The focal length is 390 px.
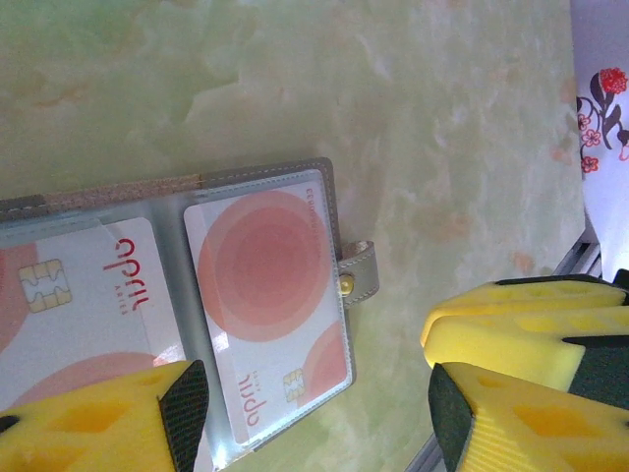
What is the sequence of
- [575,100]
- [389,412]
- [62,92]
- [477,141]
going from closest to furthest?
1. [62,92]
2. [389,412]
3. [477,141]
4. [575,100]

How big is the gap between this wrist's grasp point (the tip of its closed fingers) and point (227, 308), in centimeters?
4.5

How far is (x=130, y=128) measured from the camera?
0.377ft

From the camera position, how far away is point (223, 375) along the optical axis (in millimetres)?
129

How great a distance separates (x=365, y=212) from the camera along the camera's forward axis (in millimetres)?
187

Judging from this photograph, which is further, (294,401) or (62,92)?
(294,401)

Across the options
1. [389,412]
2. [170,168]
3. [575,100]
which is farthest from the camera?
[575,100]

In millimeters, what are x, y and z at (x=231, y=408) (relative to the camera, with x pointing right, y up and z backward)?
(-28, -59, -132)

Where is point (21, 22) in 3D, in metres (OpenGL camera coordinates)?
(-0.074, 0.054, -0.097)

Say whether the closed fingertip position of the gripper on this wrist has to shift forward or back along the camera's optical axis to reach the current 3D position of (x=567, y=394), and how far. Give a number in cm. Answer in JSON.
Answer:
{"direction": "back", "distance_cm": 2.4}

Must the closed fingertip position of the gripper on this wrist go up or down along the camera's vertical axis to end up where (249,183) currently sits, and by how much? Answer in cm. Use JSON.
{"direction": "up", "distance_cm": 4.8}

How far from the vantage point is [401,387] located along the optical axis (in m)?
0.213

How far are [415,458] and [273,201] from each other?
0.182 meters

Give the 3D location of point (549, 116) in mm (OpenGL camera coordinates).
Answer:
(218, 111, -355)

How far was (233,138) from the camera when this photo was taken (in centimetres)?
13.8

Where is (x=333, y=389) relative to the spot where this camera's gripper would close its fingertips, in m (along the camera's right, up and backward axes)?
(0.007, -0.036, -0.068)

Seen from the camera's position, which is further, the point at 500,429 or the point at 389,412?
the point at 389,412

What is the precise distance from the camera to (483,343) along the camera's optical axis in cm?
10.9

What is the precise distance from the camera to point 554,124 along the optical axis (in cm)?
36.6

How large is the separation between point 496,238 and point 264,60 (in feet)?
0.724

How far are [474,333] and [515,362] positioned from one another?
13 millimetres

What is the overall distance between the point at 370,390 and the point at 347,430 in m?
0.022

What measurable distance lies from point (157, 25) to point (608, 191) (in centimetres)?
53.3

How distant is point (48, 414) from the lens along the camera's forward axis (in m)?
0.064

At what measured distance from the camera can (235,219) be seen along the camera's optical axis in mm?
128

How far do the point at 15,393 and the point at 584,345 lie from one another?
13.6 cm
